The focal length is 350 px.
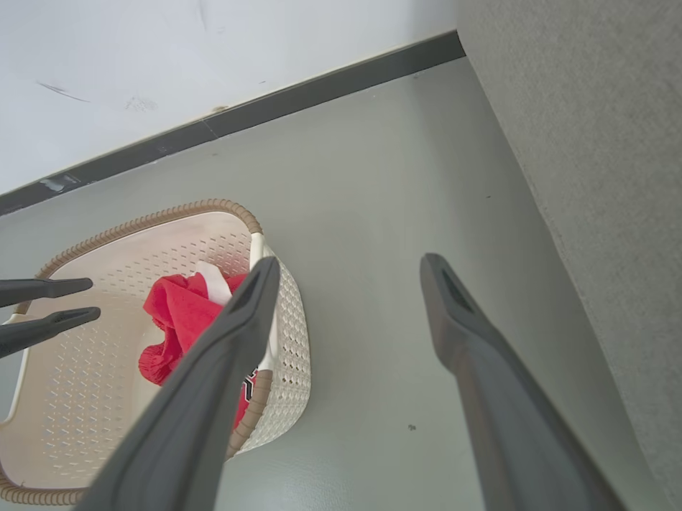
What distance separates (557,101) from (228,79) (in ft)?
1.466

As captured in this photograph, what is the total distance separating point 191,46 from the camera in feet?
1.494

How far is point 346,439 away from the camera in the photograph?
0.355m

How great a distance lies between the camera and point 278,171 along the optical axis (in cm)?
52.9

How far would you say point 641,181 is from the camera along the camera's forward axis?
0.497 feet

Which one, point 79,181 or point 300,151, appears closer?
point 300,151

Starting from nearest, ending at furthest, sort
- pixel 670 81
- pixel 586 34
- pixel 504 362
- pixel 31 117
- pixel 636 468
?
pixel 504 362 → pixel 670 81 → pixel 586 34 → pixel 636 468 → pixel 31 117

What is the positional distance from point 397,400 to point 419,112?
1.227 feet

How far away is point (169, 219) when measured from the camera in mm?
343

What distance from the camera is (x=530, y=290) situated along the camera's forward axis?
1.197ft

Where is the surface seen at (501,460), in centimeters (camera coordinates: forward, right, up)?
(6.0, 2.7, -3.4)

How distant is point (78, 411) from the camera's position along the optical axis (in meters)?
0.370

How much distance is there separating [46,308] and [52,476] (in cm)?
16.5

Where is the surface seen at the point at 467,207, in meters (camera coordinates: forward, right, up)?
(0.420, 0.147, 0.056)

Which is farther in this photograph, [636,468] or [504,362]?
[636,468]

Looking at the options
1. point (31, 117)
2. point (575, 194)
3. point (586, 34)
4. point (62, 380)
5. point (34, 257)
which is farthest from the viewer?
point (34, 257)

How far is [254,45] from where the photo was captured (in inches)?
18.34

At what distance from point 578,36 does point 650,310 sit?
0.134 m

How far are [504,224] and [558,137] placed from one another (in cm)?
19.8

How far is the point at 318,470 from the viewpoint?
0.350m

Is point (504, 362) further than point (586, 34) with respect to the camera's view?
No

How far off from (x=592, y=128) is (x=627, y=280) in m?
0.077

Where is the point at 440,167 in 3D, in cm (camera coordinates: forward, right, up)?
(45.3, 12.5, 11.1)
